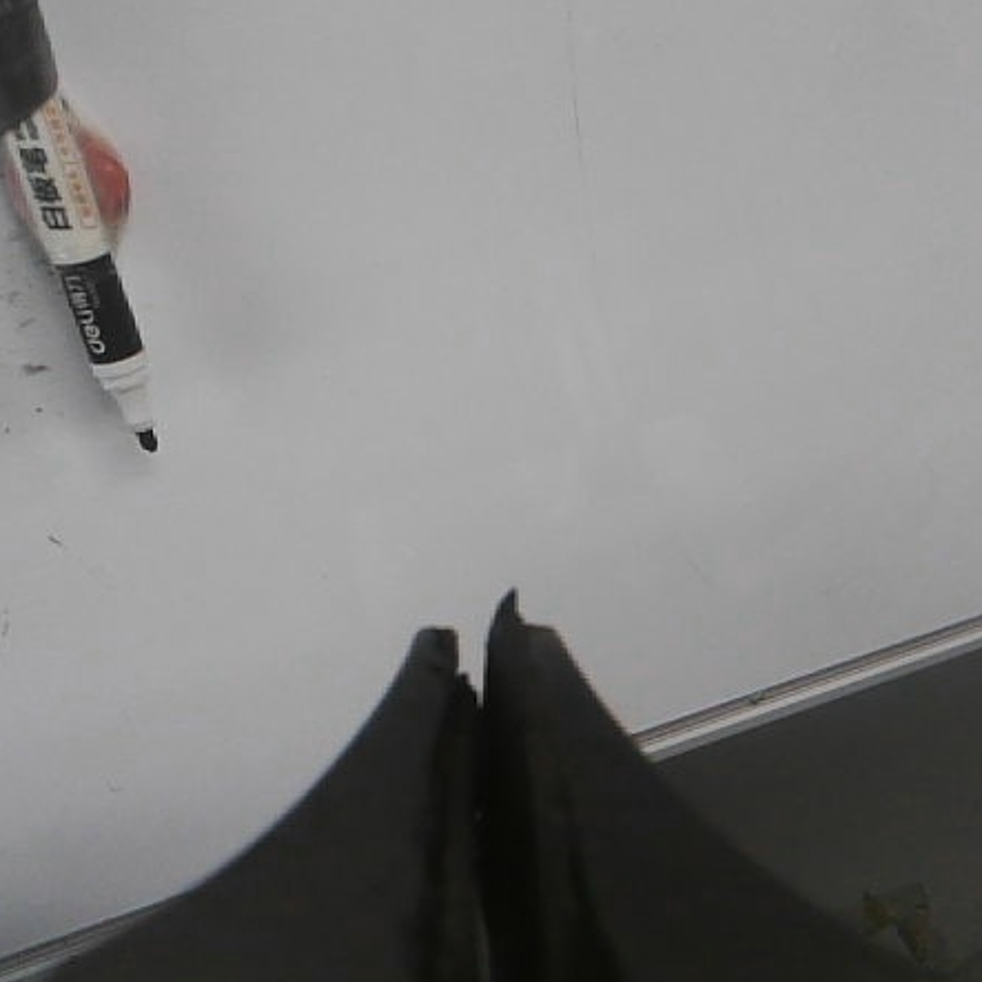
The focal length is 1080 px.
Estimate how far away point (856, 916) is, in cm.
108.3
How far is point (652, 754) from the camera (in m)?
0.453
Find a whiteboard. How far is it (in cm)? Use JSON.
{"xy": [714, 313], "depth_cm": 37.0}
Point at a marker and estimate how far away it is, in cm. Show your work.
Position in the image: (9, 47)
Edge pixels: (25, 221), (107, 193)
Apparent span = sqrt((107 - 25)**2 + (221 - 193)**2) = 87 px
Real span ~ 2.1 cm
Depth = focal length * real span / apparent span = 1080 * 2.1 / 87 = 26.1 cm
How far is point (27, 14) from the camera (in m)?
0.249
